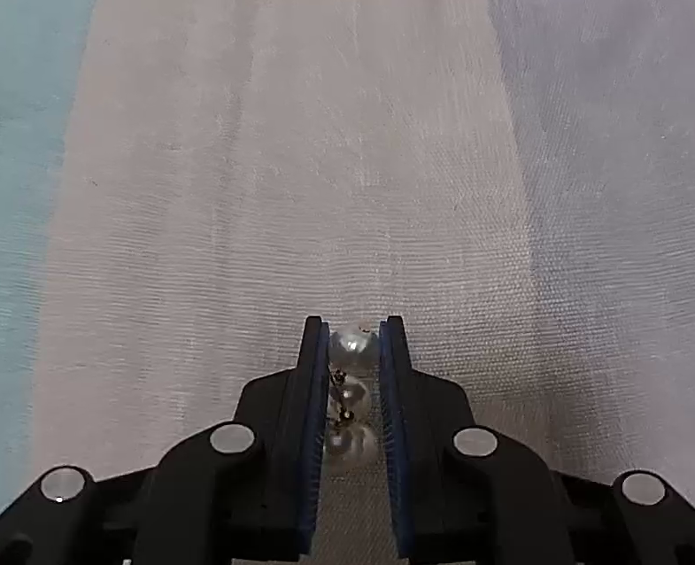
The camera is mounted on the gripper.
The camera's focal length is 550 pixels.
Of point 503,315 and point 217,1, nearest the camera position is point 503,315.
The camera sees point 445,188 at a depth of 0.147 m.
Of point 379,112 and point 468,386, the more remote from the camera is point 379,112.
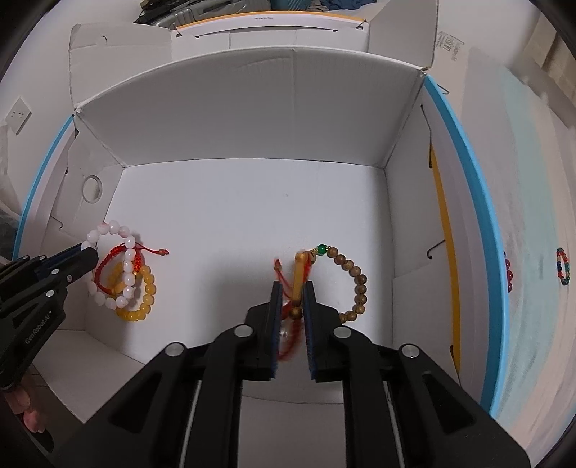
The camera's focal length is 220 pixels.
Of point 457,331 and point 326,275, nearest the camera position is point 457,331.
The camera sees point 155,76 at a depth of 0.116 m.
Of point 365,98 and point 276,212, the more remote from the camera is point 276,212.
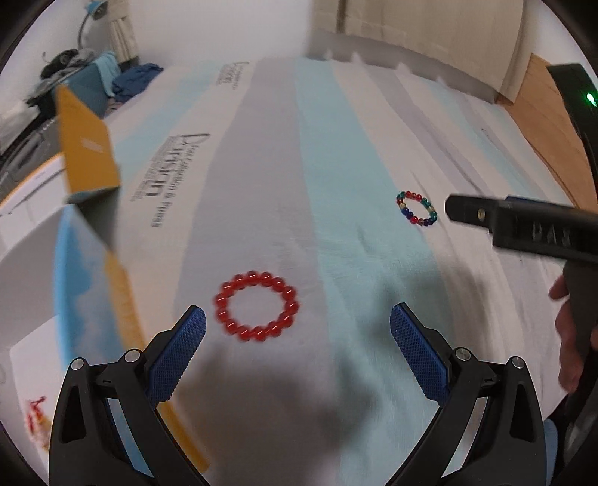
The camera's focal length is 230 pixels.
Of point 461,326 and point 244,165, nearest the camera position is point 461,326.
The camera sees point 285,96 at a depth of 0.530 m.
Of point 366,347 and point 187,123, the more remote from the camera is point 187,123.
